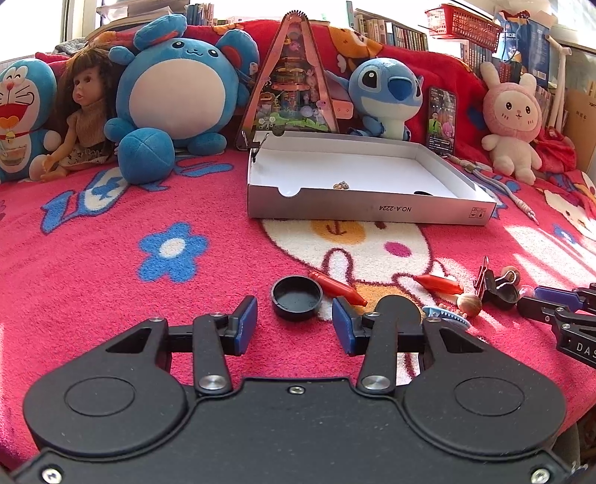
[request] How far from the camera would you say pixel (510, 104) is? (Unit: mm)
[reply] approximately 450 mm
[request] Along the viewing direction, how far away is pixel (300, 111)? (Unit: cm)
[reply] approximately 43.8 cm
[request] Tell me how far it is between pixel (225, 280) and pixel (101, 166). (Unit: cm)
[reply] approximately 33.5 cm
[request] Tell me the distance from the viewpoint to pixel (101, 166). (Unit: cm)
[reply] approximately 35.6 cm
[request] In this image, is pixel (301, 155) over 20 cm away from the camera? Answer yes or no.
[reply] yes
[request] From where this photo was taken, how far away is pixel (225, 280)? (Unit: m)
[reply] approximately 0.198 m
